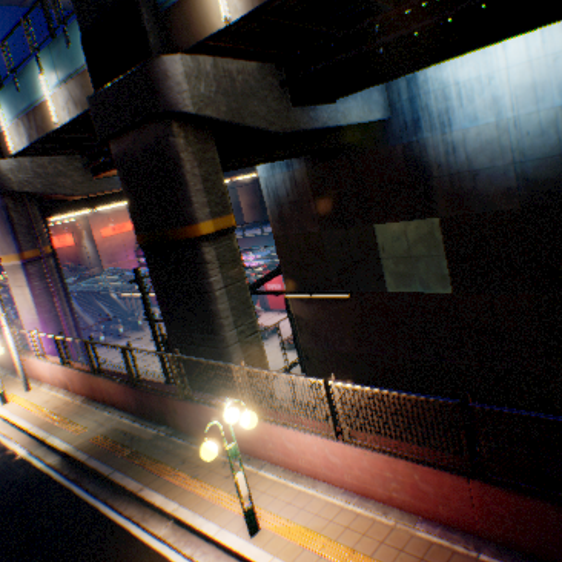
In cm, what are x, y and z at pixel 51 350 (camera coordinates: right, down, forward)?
(-1082, 321, 2410)

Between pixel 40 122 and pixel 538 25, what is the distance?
17.2 meters

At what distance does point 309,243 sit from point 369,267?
3.44 m

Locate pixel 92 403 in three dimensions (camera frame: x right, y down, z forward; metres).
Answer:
(-6.14, 3.94, 16.76)

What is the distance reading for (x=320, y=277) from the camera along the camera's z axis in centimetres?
2354

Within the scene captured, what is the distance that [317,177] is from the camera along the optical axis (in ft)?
71.3

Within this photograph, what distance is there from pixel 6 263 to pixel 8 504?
1531 centimetres

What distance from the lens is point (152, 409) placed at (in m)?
13.9

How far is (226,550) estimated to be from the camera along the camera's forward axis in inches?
346

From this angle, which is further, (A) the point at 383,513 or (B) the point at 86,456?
(B) the point at 86,456

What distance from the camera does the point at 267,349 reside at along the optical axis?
36051 millimetres

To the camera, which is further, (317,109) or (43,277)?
(43,277)

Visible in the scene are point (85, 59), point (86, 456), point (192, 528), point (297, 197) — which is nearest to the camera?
point (192, 528)

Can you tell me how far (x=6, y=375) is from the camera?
75.0 feet

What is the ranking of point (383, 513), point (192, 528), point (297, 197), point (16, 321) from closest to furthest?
1. point (383, 513)
2. point (192, 528)
3. point (297, 197)
4. point (16, 321)

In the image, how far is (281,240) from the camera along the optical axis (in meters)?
24.6

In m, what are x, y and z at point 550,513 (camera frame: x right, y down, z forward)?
(3.51, 2.99, 6.40)

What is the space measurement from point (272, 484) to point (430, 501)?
11.1 ft

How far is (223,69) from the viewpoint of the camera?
12.8 metres

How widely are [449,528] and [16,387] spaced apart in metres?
18.6

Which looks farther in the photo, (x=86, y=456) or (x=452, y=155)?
(x=452, y=155)

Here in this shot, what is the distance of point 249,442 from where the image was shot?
11.0 m

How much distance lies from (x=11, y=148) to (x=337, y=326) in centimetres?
1647
